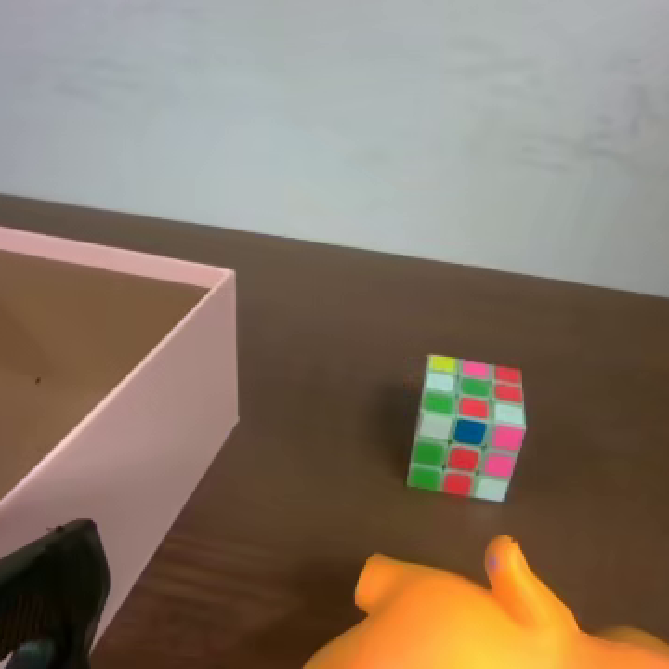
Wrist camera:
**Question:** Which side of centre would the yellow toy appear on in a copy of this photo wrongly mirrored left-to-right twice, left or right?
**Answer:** right

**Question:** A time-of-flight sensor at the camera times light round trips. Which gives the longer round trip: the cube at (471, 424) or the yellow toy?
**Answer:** the cube

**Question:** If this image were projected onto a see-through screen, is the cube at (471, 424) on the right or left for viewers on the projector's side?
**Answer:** right

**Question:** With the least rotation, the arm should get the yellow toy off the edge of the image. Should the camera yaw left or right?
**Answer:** left

